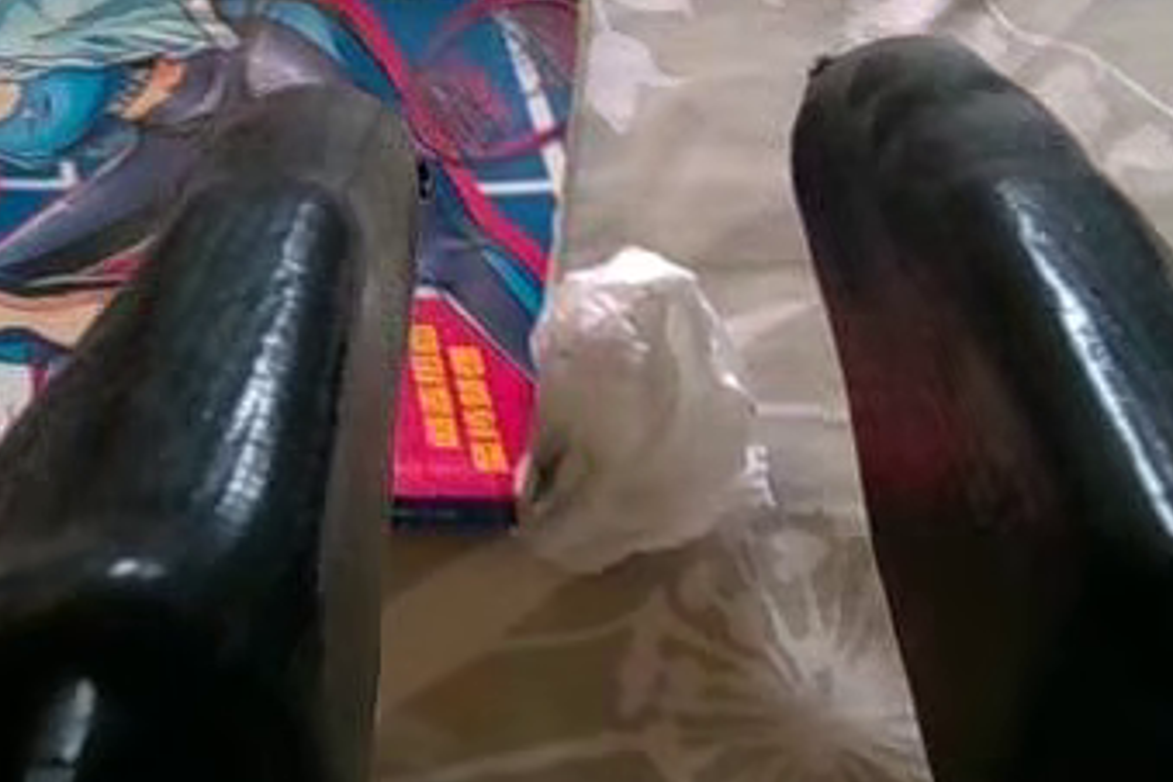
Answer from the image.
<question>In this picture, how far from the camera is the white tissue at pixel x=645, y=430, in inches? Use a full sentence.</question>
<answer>The camera sees the white tissue at pixel x=645, y=430 at a depth of 10.6 inches.</answer>
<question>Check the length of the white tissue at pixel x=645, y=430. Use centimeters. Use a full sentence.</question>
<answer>The span of the white tissue at pixel x=645, y=430 along its longest direction is 5.7 centimeters.</answer>
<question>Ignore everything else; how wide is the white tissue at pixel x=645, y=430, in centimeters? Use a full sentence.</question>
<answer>In reality, the white tissue at pixel x=645, y=430 is 4.0 centimeters wide.</answer>
